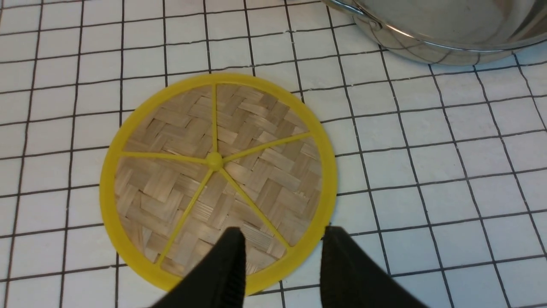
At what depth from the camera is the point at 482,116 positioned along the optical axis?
39.7 centimetres

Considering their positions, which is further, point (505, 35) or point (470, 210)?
point (505, 35)

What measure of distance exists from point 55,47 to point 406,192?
404 mm

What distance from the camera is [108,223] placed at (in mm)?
341

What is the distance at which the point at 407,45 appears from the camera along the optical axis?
359mm

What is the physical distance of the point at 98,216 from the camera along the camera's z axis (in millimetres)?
357

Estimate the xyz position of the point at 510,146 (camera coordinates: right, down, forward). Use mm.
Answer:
(232, -13, 384)

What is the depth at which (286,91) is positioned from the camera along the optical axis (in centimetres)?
39.1

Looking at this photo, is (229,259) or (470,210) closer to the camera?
(229,259)

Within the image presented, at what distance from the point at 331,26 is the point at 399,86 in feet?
0.343

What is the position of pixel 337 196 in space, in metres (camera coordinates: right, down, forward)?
(0.059, 0.036, 0.363)

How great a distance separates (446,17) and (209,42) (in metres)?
0.270

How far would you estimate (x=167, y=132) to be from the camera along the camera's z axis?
36.2 centimetres

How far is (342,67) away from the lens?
16.51 inches

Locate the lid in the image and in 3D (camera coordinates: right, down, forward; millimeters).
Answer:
(213, 170), at (-54, 11, 337)

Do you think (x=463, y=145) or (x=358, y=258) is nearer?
(x=358, y=258)

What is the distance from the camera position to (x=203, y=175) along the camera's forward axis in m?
0.338

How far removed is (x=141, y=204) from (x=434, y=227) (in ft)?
0.866
